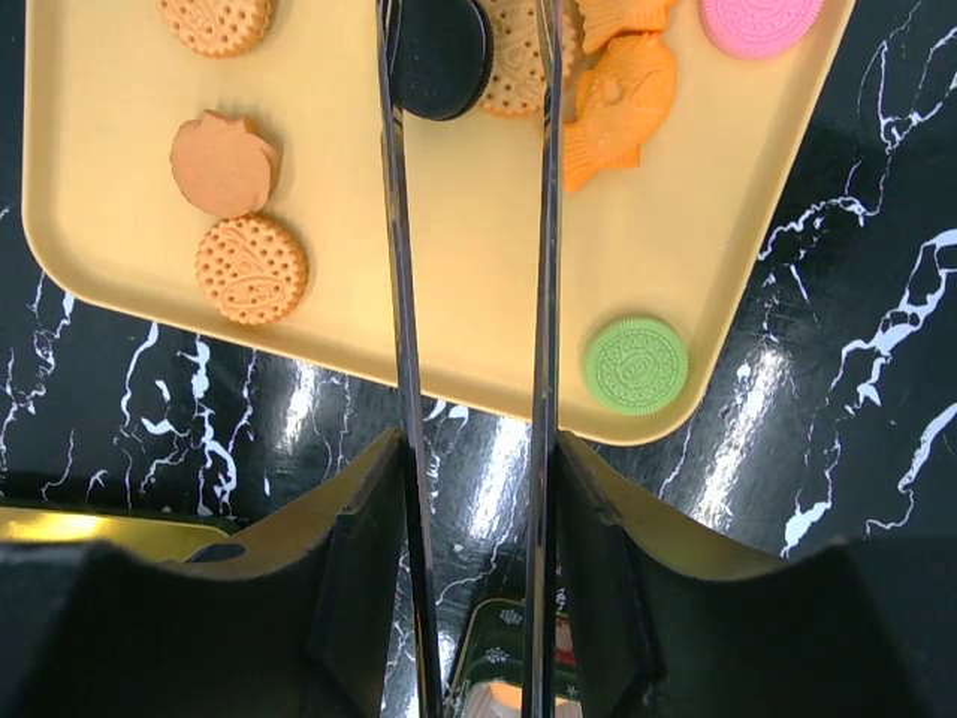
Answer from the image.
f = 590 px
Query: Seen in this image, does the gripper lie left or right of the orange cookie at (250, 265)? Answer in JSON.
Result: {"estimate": "right"}
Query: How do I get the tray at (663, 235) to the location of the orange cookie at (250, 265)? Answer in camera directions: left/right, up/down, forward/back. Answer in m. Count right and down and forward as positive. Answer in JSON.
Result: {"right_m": -0.176, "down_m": 0.012, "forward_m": 0.006}
